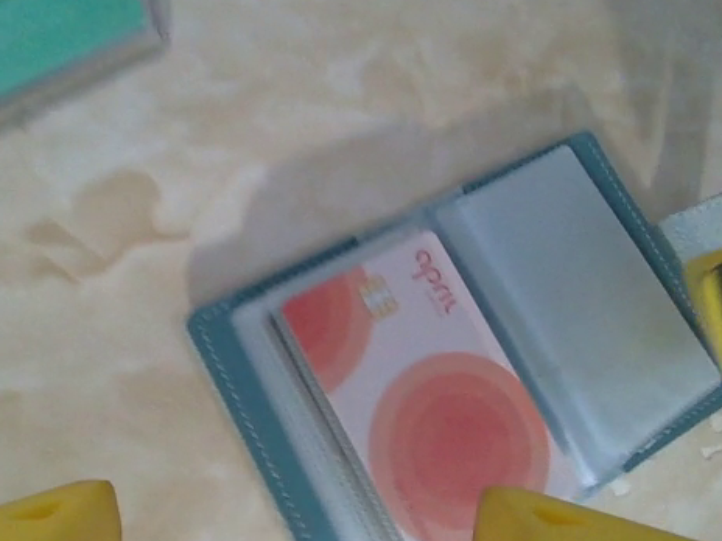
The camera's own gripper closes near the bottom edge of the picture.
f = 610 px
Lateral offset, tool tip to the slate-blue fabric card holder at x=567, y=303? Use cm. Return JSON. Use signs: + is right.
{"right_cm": 8.6}
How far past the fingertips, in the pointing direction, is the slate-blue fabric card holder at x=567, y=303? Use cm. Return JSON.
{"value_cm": 10.4}
